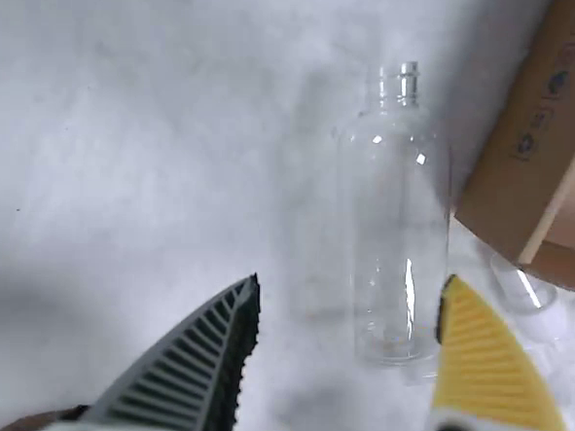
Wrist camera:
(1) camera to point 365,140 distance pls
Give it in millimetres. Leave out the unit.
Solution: 185
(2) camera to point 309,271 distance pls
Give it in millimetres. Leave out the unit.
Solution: 202
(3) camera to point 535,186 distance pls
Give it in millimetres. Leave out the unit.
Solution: 145
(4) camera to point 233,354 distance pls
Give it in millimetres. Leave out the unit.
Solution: 102
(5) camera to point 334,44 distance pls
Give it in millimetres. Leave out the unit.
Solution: 172
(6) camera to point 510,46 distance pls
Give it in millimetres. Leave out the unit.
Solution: 178
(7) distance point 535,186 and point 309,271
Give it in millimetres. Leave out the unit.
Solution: 98
